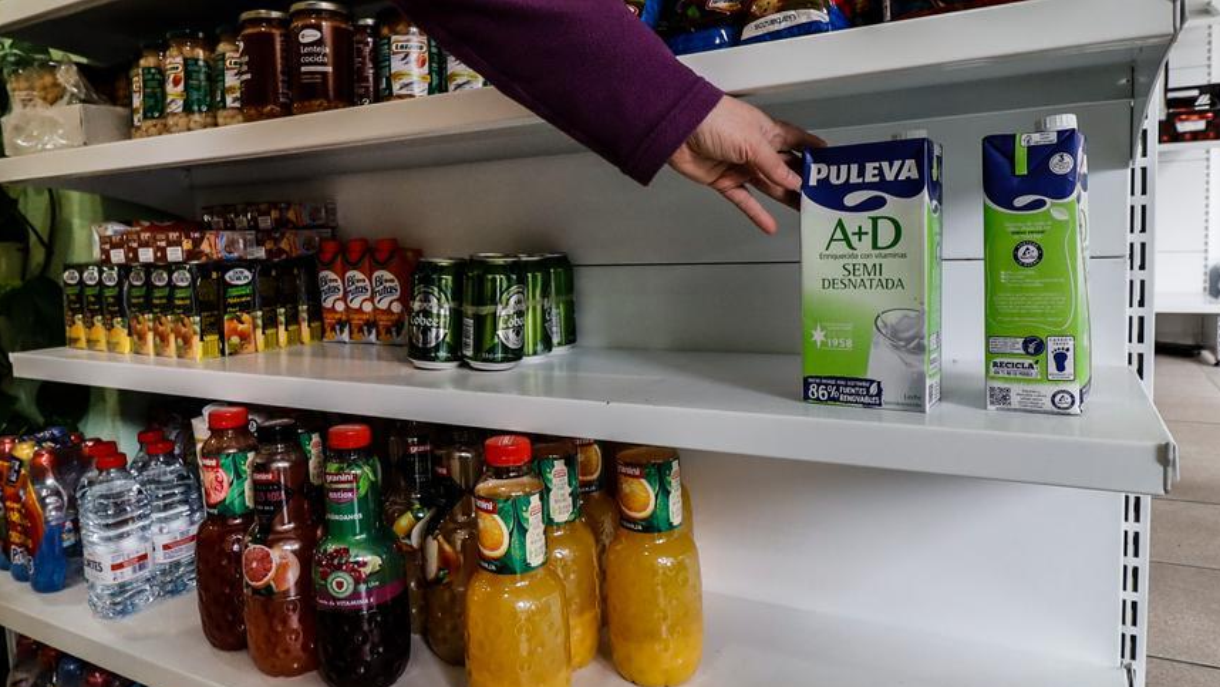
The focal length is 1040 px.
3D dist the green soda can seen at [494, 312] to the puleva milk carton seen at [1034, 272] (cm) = 51.1
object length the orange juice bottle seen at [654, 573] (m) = 0.228
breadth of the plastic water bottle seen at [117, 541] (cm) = 7.5
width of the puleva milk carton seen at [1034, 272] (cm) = 7.5
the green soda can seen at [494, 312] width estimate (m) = 0.063
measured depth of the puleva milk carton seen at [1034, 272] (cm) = 77.2
